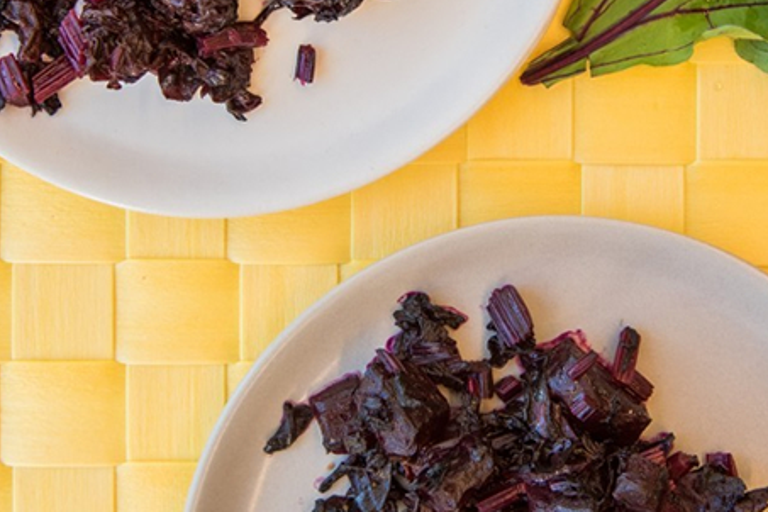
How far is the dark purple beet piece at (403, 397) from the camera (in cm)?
41.5
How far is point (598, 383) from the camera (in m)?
0.42
